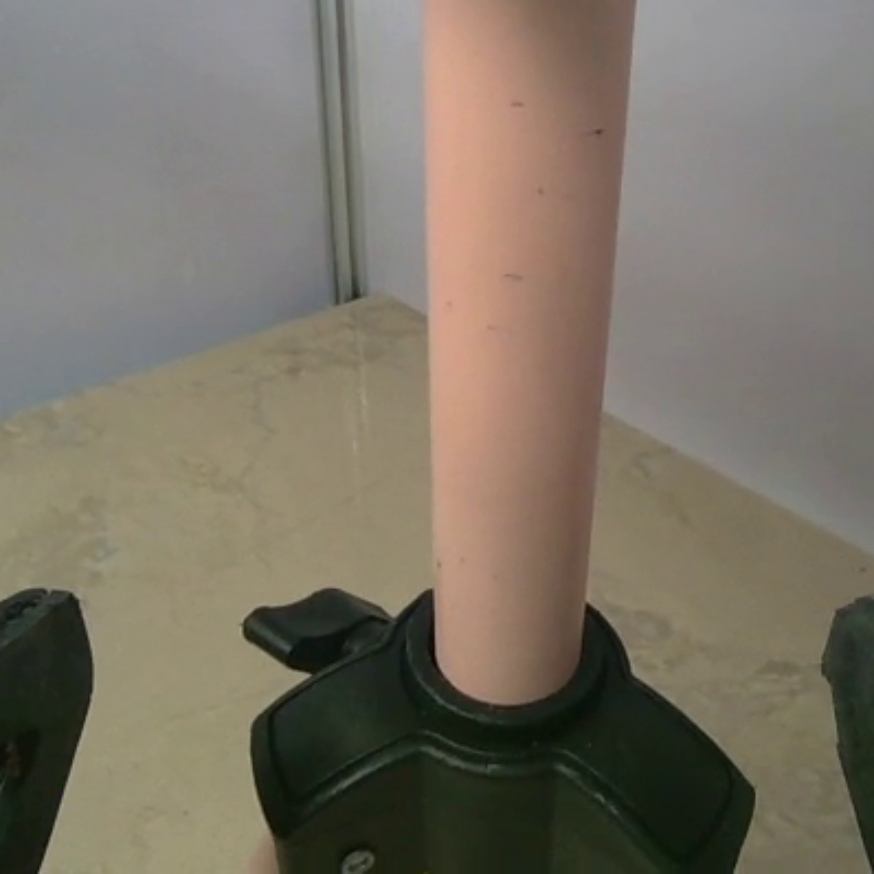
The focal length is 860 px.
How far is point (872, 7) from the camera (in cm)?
44.7
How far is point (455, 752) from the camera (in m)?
0.102
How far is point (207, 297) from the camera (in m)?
0.829
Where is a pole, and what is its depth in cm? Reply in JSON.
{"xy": [528, 258], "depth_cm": 8.0}
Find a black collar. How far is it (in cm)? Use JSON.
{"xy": [495, 756], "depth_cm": 10.2}
